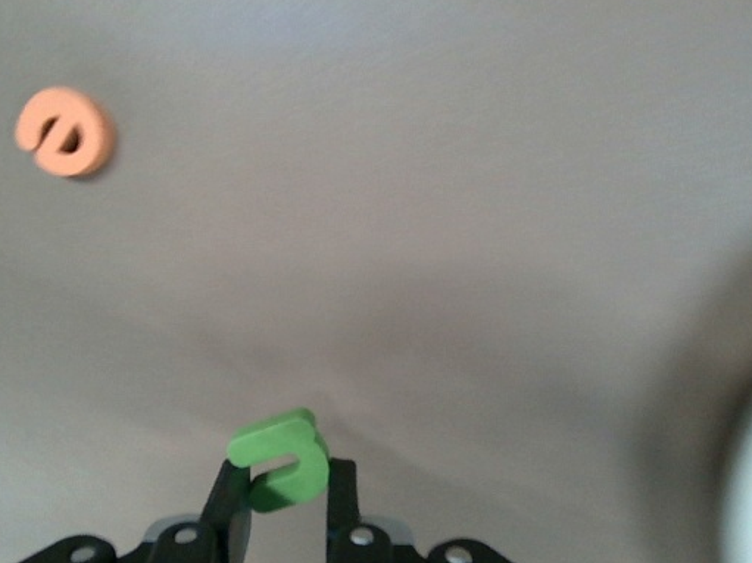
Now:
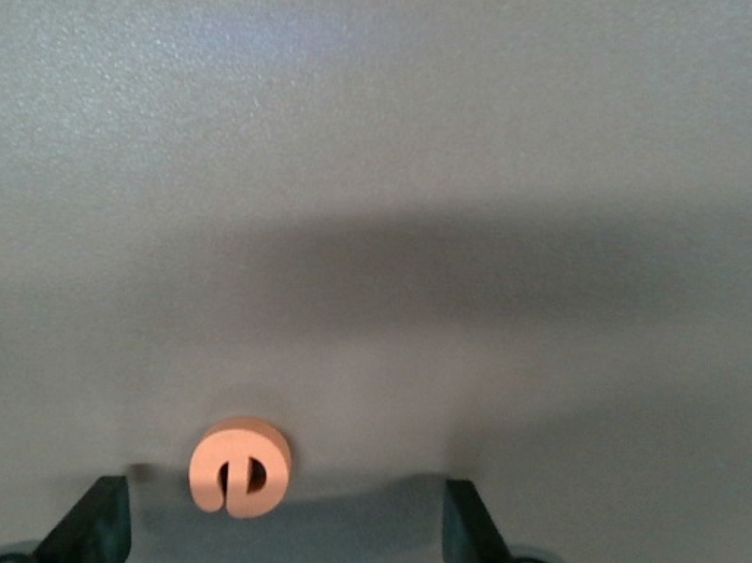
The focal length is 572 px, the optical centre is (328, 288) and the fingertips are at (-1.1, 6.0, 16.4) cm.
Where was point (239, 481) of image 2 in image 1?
[53, 136]
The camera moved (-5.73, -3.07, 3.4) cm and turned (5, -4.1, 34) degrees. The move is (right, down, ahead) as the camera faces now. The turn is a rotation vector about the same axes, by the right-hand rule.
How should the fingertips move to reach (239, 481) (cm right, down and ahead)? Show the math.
Match in image 1: (53, 136)
Lens distortion: small
With the camera's turn undone = (53, 136) rotated by (-5, 4.1, -34) degrees = (79, 349)
Shift in x = 79 − 239 = -160 px
Pixels from centre = 79 − 328 = -249 px
Depth = (focal length × move right − pixels from centre × move ahead) ÷ shift = (572 × (-5.73) − (-249) × 3.4) ÷ (-160) = (-3277.56 − (-846.6)) ÷ (-160) = -2430.96 ÷ (-160) = 15.2 cm
Right of the camera = (x − centre x) × depth ÷ focal length = (239 − 328) × 15.2 ÷ 572 = -2.4 cm
Down from the camera = (y − centre y) × depth ÷ focal length = (481 − 288) × 15.2 ÷ 572 = 5.1 cm
From the fingertips = (right, down, depth) − fingertips = (-2.4, 5.1, 15.2) − (-1.1, 6.0, 16.4) = (-1.3, -0.9, -1.2) cm
Between the fingers? yes
